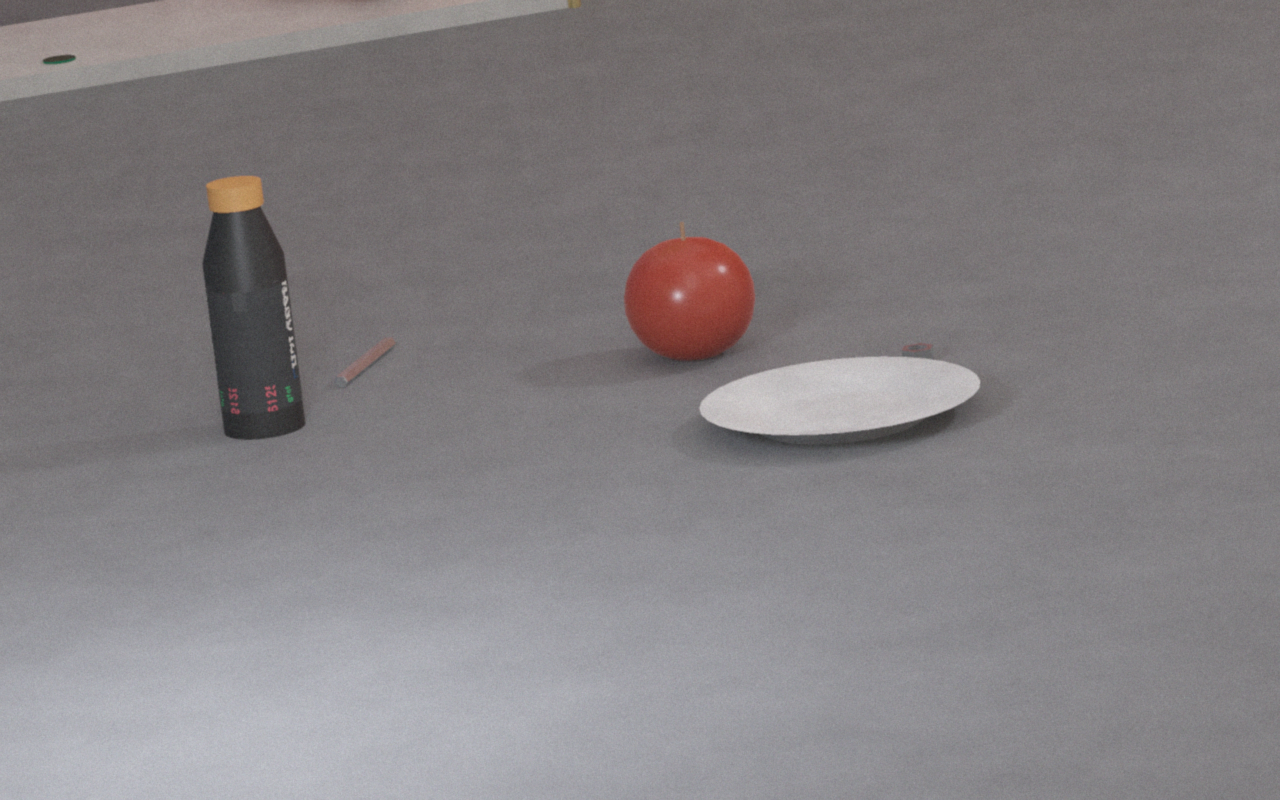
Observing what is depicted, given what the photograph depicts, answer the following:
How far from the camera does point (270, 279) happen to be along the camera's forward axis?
2.839 metres

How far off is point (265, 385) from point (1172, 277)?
20.99 inches

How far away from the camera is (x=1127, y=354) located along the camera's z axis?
283.8 centimetres

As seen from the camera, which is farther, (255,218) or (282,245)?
(282,245)

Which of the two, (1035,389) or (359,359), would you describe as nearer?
(1035,389)

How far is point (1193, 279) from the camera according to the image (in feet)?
9.782

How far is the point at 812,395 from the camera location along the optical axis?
110.51 inches

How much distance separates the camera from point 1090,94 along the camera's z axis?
3493 millimetres

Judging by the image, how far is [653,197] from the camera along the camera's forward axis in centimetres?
333.1

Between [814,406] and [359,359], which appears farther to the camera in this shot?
[359,359]

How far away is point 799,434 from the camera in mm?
2698

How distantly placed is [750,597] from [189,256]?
35.86 inches

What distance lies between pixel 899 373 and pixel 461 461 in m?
0.242

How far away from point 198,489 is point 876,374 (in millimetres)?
370

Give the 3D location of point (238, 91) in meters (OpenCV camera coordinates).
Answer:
(-0.293, -0.225, 3.810)

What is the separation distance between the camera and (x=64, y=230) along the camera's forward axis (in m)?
3.419

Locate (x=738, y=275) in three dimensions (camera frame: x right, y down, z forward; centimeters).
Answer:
(5.5, -6.9, 290.1)
